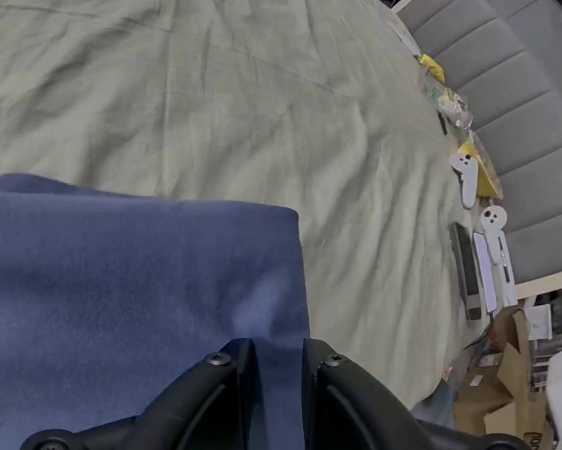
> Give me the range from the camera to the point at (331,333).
I'd say 19.9 centimetres.
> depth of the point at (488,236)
I'd estimate 53.6 centimetres.
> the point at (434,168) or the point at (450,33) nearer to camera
Should be the point at (434,168).
